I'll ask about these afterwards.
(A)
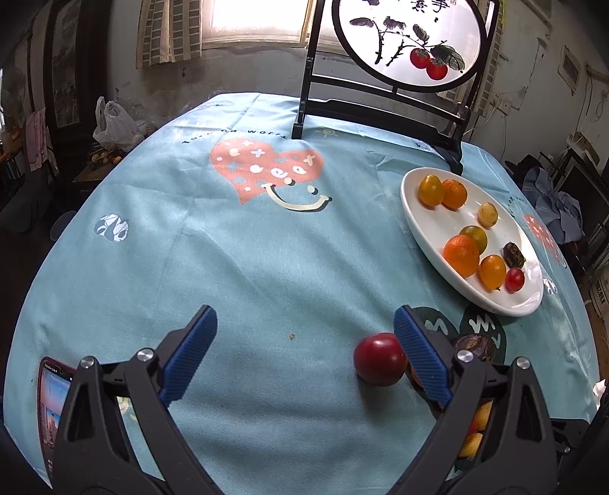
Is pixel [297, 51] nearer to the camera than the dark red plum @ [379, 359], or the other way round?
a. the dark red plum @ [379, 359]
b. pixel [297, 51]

a.

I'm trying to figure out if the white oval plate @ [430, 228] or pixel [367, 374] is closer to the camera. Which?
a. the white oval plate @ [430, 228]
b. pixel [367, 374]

b.

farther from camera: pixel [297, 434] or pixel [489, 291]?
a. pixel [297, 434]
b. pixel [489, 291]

b.

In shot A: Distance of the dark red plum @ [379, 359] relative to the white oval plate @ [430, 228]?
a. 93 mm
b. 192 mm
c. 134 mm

b.

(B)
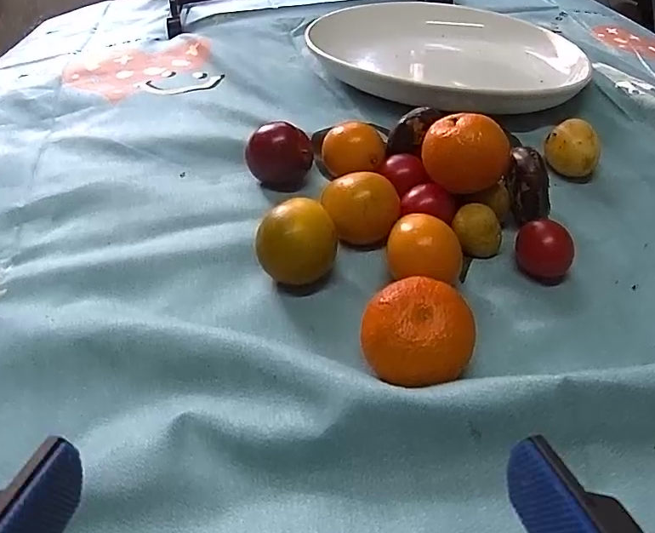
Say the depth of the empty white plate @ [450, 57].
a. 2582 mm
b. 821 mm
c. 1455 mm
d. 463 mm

d.

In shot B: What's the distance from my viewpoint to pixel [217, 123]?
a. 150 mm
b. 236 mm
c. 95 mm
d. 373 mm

d.

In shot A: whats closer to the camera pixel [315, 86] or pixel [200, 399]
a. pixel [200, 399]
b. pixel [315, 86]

a.

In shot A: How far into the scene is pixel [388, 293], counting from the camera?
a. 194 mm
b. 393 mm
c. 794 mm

a.

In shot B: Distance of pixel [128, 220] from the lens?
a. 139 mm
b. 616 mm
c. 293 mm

c.

